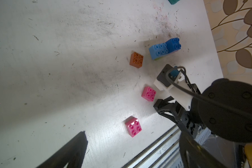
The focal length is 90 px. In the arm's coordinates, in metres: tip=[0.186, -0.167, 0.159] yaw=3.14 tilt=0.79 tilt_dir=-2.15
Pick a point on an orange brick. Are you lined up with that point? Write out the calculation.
Orange brick: at (136, 59)
Where the gripper would land if lowered vertically: (102, 116)
Offset right in the image ~ 0.078 m
Offset up in the image ~ 0.138 m
Image right, in the arm's axes = (cos(yaw), sin(yaw)) = (cos(3.14), sin(3.14)) = (-1.000, 0.002)
Image up, in the arm's axes = (-sin(yaw), cos(yaw)) = (-0.002, -1.000)
Move = offset right * image right + offset up * image up = 0.078 * (-1.000, 0.002) + 0.138 * (-0.002, -1.000) = (-0.078, -0.138) m
New position = tip + move = (0.186, -0.167) + (-0.078, -0.138) = (0.108, -0.305) m
Distance to move = sqrt((-0.078)**2 + (-0.138)**2) = 0.159 m
Lined up (within 0.02 m)? 0.159 >= 0.02, so no
